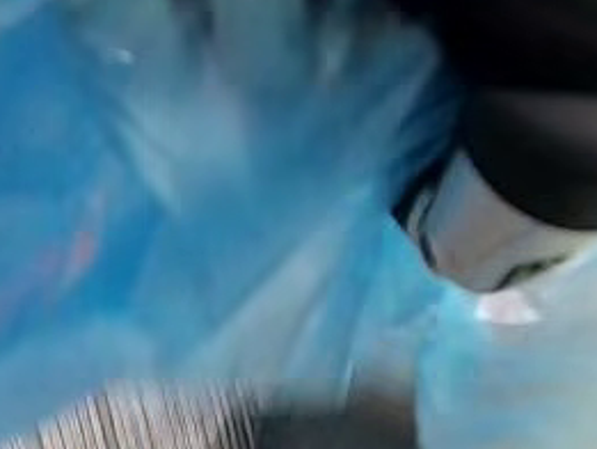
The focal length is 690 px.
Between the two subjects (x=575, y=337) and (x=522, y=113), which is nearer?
(x=522, y=113)

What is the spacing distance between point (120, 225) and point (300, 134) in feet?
0.121

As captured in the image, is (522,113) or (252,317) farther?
(252,317)

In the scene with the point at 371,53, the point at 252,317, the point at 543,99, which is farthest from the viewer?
the point at 252,317

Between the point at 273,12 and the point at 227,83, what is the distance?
13 millimetres

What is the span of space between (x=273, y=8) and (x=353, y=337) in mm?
60

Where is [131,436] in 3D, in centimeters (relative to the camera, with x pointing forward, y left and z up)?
(61.0, 14.3, -18.3)

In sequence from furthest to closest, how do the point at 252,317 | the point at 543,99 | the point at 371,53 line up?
the point at 252,317
the point at 371,53
the point at 543,99

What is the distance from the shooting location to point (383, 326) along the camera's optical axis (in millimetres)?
124

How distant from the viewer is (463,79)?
72mm

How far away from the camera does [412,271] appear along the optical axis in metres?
0.117

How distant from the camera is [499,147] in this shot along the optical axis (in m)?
0.073

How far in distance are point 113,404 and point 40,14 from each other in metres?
0.552

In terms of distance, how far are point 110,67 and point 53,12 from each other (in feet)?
0.034

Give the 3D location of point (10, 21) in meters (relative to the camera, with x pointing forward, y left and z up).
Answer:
(0.102, 0.041, 0.029)

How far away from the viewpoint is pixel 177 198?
11.3 cm

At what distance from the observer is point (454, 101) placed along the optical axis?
0.087 m

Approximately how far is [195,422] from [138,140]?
0.561 meters

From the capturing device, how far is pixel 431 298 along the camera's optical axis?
124 millimetres

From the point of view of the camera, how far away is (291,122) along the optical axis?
0.324 ft

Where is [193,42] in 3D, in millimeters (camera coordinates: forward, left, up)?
(94, 14, 25)

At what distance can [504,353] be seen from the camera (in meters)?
0.128
